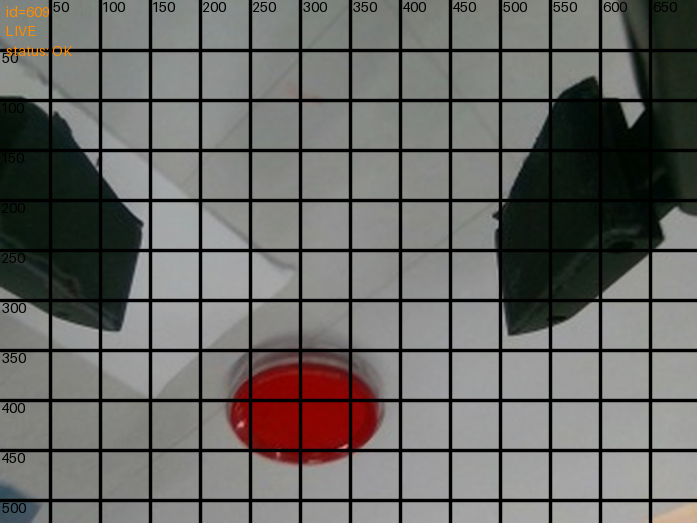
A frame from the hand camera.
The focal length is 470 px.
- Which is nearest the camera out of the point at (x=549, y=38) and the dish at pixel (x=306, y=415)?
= point at (x=549, y=38)
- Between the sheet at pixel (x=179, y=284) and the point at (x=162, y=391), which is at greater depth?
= point at (x=162, y=391)
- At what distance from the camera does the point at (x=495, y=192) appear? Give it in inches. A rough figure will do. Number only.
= 7
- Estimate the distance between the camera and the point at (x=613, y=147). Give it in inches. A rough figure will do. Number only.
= 3
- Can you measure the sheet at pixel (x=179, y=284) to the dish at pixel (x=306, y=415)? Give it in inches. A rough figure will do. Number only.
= 4
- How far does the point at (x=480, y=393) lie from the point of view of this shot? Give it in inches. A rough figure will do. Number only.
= 10
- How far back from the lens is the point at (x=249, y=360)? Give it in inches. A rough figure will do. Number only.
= 9
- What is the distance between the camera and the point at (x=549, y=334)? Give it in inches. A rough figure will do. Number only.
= 9
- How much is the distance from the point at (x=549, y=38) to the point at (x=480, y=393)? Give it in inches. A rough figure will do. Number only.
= 7
